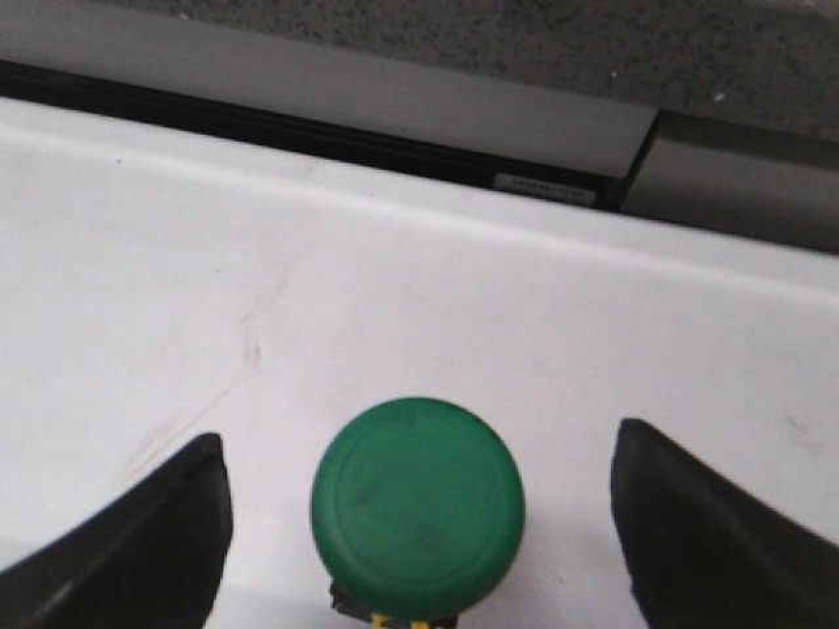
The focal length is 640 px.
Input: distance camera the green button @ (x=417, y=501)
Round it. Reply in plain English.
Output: Its depth is about 0.11 meters.
